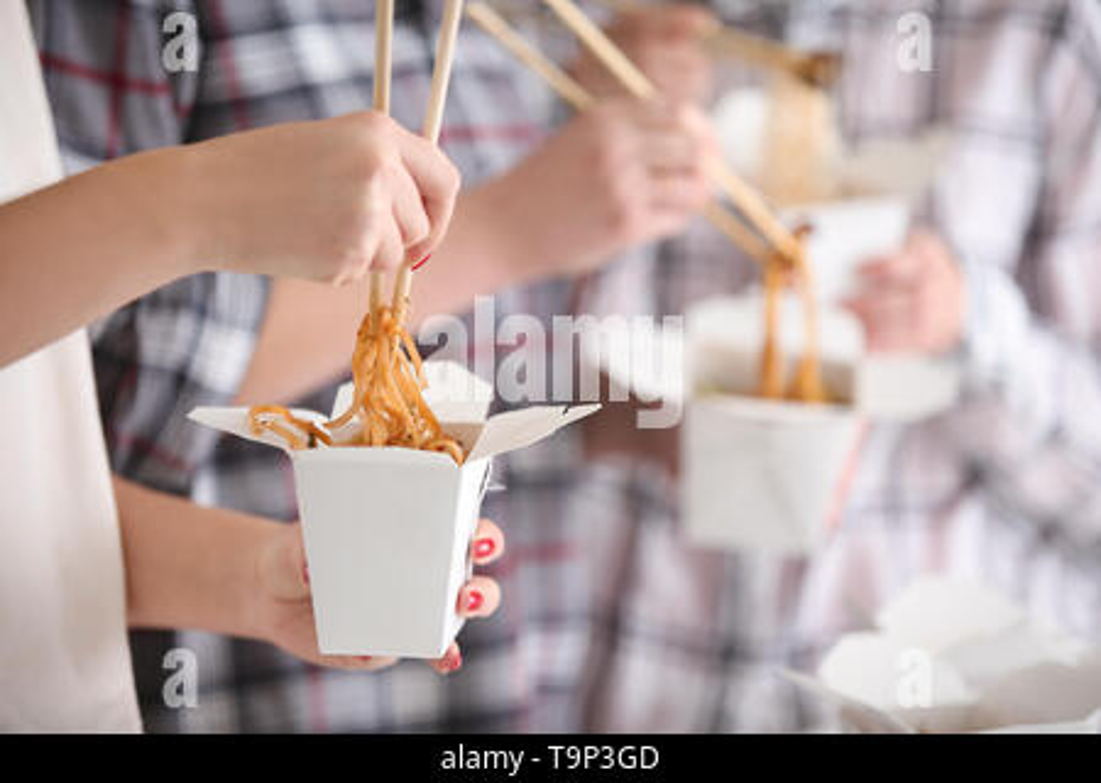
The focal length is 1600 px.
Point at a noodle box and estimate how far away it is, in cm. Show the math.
Location: (397, 515)
Edge pixels: (319, 642), (480, 382)
Span in pixels = √((480 − 319)² + (642 − 382)²) = 306 px
True span ≈ 13.3 cm
Distance = focal length × true span / span in pixels = 1600 × 13.3 / 306 = 69.5 cm
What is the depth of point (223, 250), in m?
0.68
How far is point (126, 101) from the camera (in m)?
0.89
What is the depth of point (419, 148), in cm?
67.7
